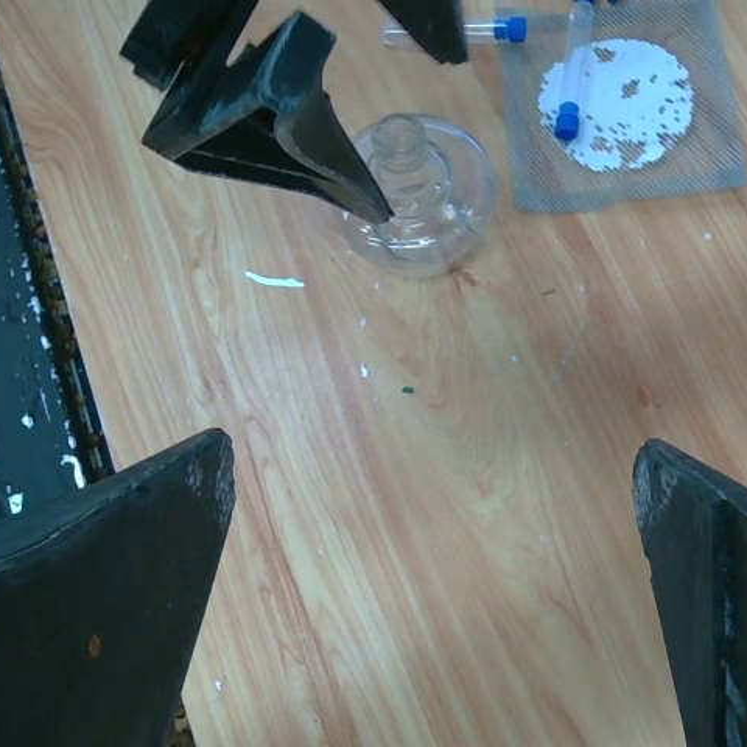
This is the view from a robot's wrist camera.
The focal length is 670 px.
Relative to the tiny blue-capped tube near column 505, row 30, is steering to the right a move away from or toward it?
Toward.
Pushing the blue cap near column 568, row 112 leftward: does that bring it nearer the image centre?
Yes.
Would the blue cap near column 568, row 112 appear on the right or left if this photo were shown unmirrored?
Right.
